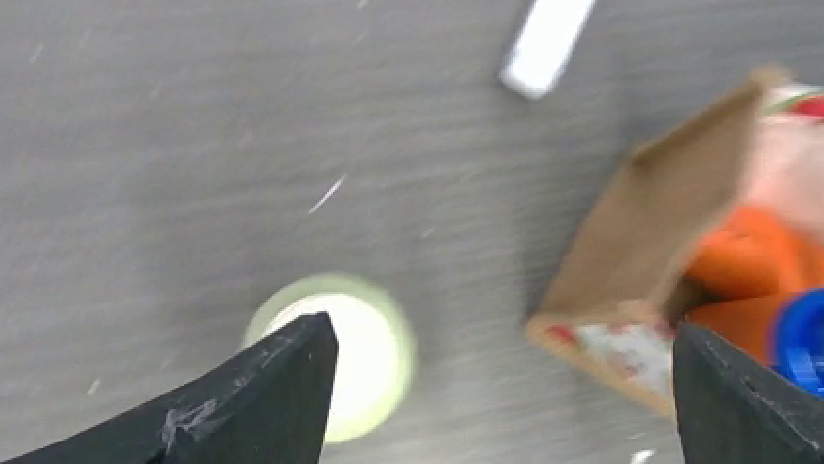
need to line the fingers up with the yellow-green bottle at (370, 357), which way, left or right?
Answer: left
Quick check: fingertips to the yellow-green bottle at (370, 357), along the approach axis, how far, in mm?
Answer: 68
